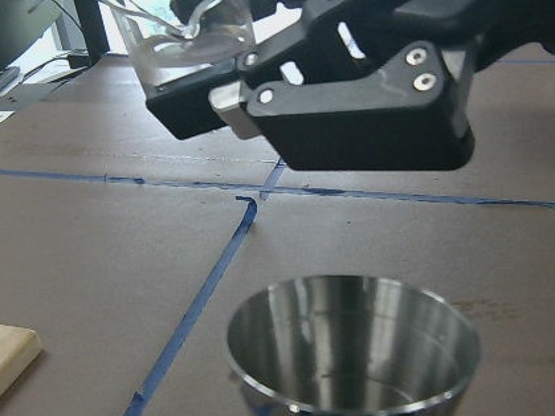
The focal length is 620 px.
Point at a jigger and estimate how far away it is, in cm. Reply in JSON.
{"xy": [353, 366], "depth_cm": 19.5}
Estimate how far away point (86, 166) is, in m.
0.67
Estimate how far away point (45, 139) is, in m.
0.74
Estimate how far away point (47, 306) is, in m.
0.46
